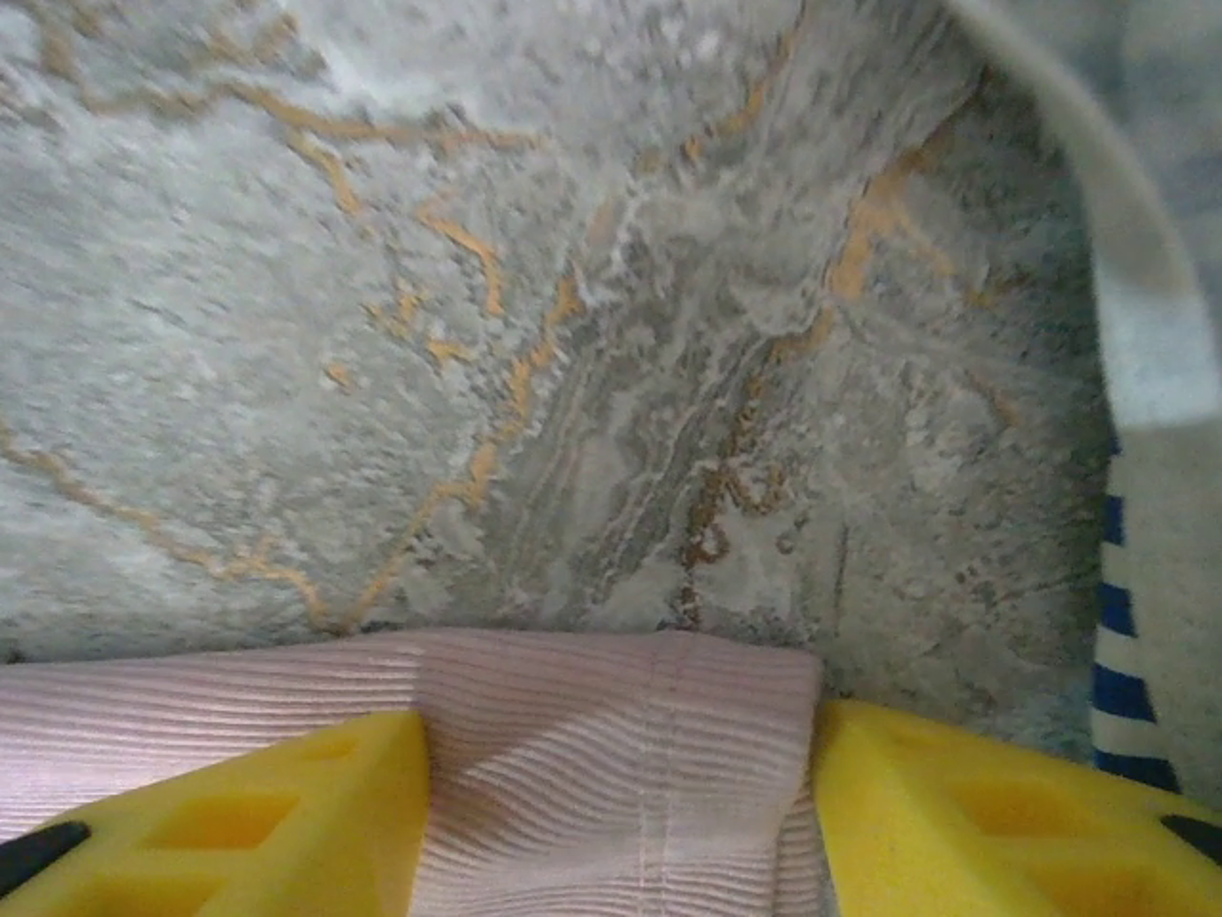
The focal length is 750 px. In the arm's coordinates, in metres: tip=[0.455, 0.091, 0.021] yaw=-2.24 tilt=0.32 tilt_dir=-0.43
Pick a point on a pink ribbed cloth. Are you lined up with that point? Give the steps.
Pink ribbed cloth: at (621, 774)
Where the gripper would land: (621, 741)
Error right in the picture ≈ 0.000 m
Error up in the picture ≈ -0.002 m
Picture right, in the arm's axes = (cos(yaw), sin(yaw)) = (cos(-2.24), sin(-2.24)) = (-0.620, -0.784)
Picture up, in the arm's axes = (-sin(yaw), cos(yaw)) = (0.784, -0.620)
Move = error right · picture right + error up · picture up = 0.000 · (-0.620, -0.784) + (-0.002) · (0.784, -0.620) = (-0.002, 0.001) m
Goal = tip + move = (0.455, 0.091) + (-0.002, 0.001) = (0.453, 0.092) m
Length of the move = √((-0.002)² + 0.001²) = 0.002 m
Lined up (within 0.02 m)? 0.002 < 0.02, so yes
